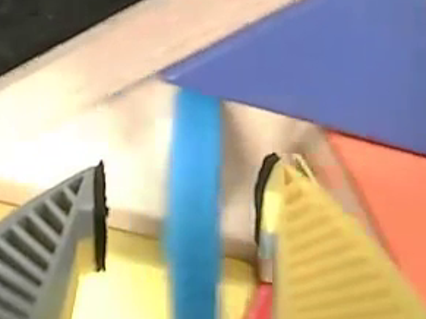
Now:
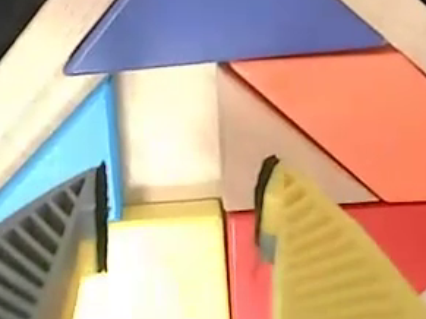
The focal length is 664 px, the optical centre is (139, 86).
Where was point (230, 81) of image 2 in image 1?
[323, 150]
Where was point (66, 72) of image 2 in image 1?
[154, 77]
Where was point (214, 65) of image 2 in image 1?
[312, 126]
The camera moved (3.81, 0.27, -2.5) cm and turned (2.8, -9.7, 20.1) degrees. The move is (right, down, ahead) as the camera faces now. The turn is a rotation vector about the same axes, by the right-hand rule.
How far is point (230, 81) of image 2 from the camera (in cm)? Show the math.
Match in image 1: (323, 150)
Lens distortion: small
With the camera's turn undone = (323, 150) rotated by (-2.8, 9.7, -20.1) degrees = (468, 95)
Disparity in x = 468 - 230 = 238 px
Pixels from centre = 468 - 139 = 329 px
Depth = (focal length · move right - pixels from centre · move ahead) / disparity = (664 · 3.81 - 329 · (-2.5)) / 238 = (2529.84 - (-822.5)) / 238 = 3352.34 / 238 = 14.1 cm
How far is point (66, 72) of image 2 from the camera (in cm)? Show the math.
Match in image 1: (154, 77)
Lens distortion: small
With the camera's turn undone = (154, 77) rotated by (-2.8, 9.7, -20.1) degrees = (267, 84)
Disparity in x = 267 - 66 = 201 px
Pixels from centre = 267 - 139 = 128 px
Depth = (focal length · move right - pixels from centre · move ahead) / disparity = (664 · 3.81 - 128 · (-2.5)) / 201 = (2529.84 - (-320)) / 201 = 2849.84 / 201 = 14.2 cm
